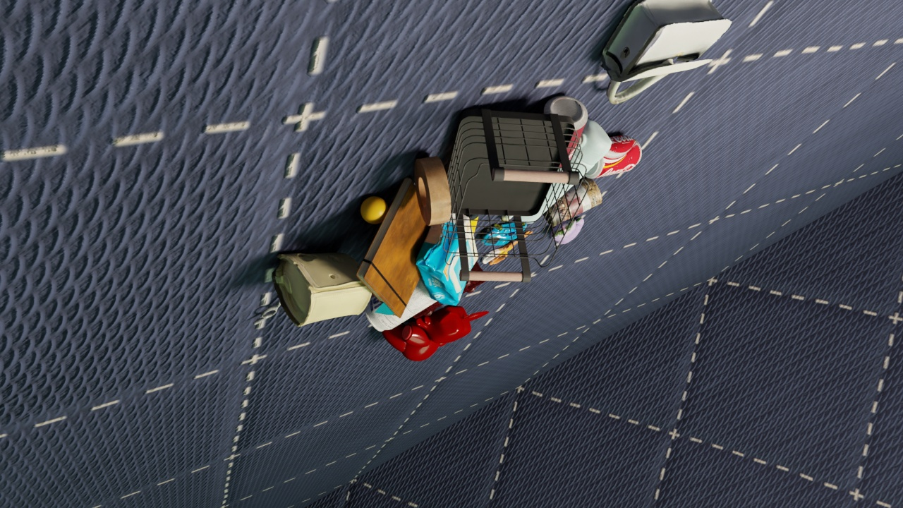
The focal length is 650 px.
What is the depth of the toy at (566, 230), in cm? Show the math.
Endpoints: (553, 236), (583, 224)
Real span ~ 7.1 cm
Apparent span = sqrt((583 - 553)**2 + (236 - 224)**2) = 32 px
Depth = focal length * real span / apparent span = 650 * 7.1 / 32 = 144.2 cm
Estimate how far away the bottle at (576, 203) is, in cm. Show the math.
Endpoints: (545, 217), (599, 187)
Real span ~ 11.7 cm
Apparent span = sqrt((599 - 545)**2 + (217 - 187)**2) = 62 px
Depth = focal length * real span / apparent span = 650 * 11.7 / 62 = 122.7 cm
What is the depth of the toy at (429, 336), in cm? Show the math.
Endpoints: (399, 351), (486, 311)
Real span ~ 21.1 cm
Apparent span = sqrt((486 - 399)**2 + (351 - 311)**2) = 96 px
Depth = focal length * real span / apparent span = 650 * 21.1 / 96 = 142.9 cm
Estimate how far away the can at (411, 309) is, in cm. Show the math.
Endpoints: (370, 325), (428, 292)
Real span ~ 12.8 cm
Apparent span = sqrt((428 - 370)**2 + (325 - 292)**2) = 67 px
Depth = focal length * real span / apparent span = 650 * 12.8 / 67 = 124.2 cm
